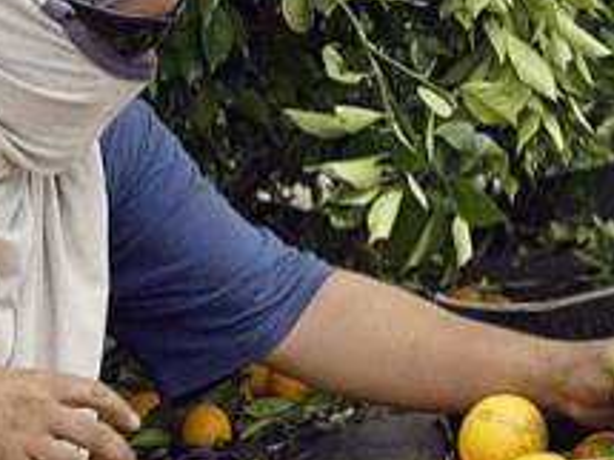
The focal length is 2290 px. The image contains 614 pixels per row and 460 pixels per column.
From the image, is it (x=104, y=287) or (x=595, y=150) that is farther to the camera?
(x=595, y=150)

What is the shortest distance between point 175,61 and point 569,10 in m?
0.63

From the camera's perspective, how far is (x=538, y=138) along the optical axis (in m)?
3.58

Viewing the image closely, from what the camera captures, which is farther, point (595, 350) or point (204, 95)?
point (204, 95)

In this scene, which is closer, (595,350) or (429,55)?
(595,350)

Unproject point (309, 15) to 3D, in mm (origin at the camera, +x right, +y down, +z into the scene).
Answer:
(4, -312, 3334)

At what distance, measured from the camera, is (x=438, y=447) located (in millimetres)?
3350

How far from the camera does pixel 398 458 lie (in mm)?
3330

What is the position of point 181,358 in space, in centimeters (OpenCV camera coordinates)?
(-17, 18, 318)

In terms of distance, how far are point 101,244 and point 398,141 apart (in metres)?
0.60

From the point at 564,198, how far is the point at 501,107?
3.09 feet

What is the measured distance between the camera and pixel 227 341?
10.3 ft

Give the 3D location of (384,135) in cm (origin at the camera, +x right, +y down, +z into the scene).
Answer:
(11, -14, 339)

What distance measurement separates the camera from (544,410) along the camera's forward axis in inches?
118

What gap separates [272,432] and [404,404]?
32 centimetres

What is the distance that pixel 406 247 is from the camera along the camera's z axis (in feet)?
11.5

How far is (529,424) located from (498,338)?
0.87 ft

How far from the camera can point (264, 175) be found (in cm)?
382

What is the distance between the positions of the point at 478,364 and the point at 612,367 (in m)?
0.24

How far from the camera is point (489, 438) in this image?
2.83 m

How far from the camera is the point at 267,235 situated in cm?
321
